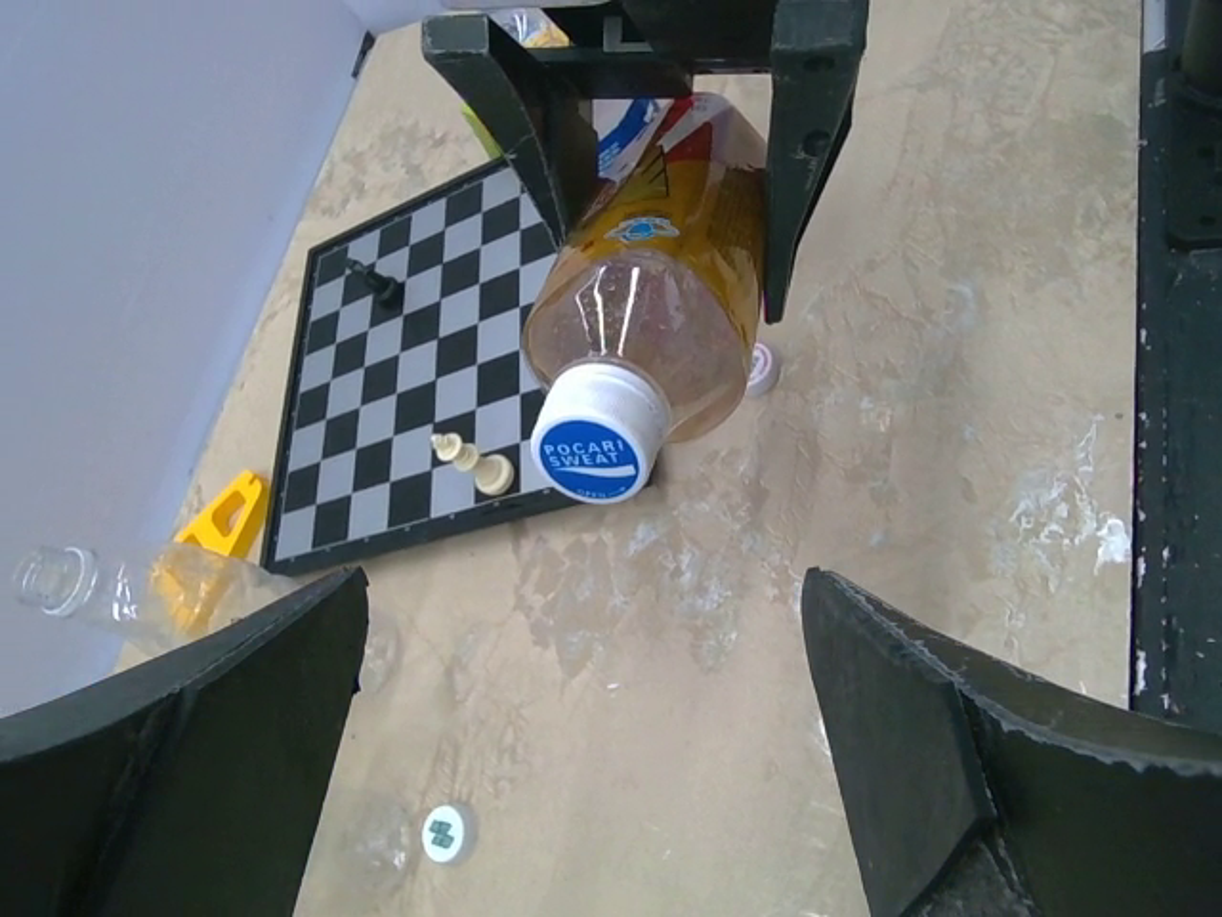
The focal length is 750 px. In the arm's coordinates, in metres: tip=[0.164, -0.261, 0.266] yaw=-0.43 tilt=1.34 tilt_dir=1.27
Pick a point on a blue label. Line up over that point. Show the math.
Blue label: pixel (587, 459)
Spot straight below the gripper: (850, 728)
Error right in the picture ≈ -0.006 m
Error up in the picture ≈ 0.036 m
Picture right, in the arm's axes = (cos(yaw), sin(yaw)) = (cos(-0.43), sin(-0.43)) = (0.909, -0.417)
Picture up, in the arm's axes = (-sin(yaw), cos(yaw)) = (0.417, 0.909)
Move = error right × picture right + error up × picture up = -0.006 × (0.909, -0.417) + 0.036 × (0.417, 0.909) = (0.010, 0.035) m
New position = tip + move = (0.164, -0.261) + (0.010, 0.035) = (0.174, -0.226) m
Length of the move = √(0.010² + 0.035²) = 0.036 m
Lined up before moving (within 0.02 m)? 0.036 ≥ 0.02, so no
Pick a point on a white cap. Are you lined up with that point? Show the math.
White cap: pixel (604, 421)
Spot straight below the gripper: (850, 728)
Error right in the picture ≈ 0.002 m
Error up in the picture ≈ 0.039 m
Picture right, in the arm's axes = (cos(yaw), sin(yaw)) = (cos(-0.43), sin(-0.43)) = (0.909, -0.417)
Picture up, in the arm's axes = (-sin(yaw), cos(yaw)) = (0.417, 0.909)
Move = error right × picture right + error up × picture up = 0.002 × (0.909, -0.417) + 0.039 × (0.417, 0.909) = (0.018, 0.035) m
New position = tip + move = (0.164, -0.261) + (0.018, 0.035) = (0.182, -0.226) m
Length of the move = √(0.018² + 0.035²) = 0.039 m
Lined up (within 0.02 m)? 0.039 ≥ 0.02, so no
